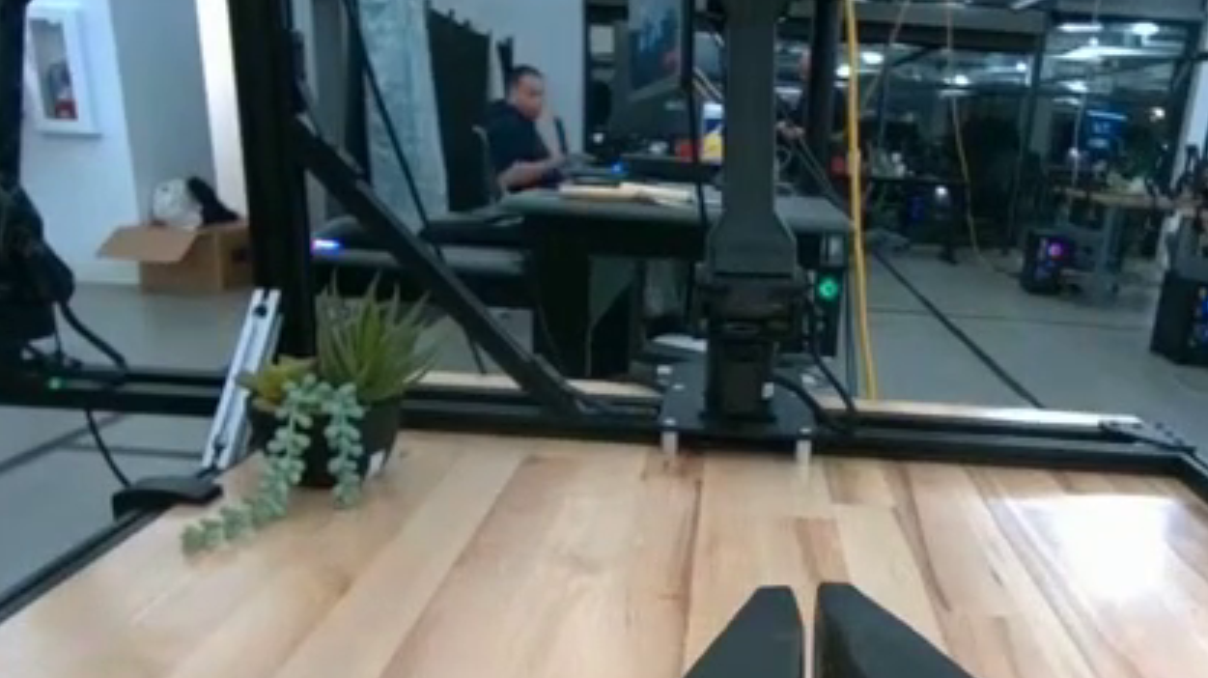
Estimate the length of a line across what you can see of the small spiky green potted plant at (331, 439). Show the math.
Actual span ~ 9.1 cm
Opposite edges: (251, 401), (382, 463)
Span in pixels = sqrt((382 - 251)**2 + (463 - 401)**2) = 145 px
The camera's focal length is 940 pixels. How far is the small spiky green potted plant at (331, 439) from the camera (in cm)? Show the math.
Distance from the camera = focal length * actual span / span in pixels = 940 * 9.1 / 145 = 59.0 cm
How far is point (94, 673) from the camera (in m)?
0.42
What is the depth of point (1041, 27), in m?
5.58
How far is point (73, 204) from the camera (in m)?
5.29
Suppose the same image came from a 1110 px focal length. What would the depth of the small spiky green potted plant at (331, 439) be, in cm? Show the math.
Distance from the camera = focal length * actual span / span in pixels = 1110 * 9.1 / 145 = 69.7 cm
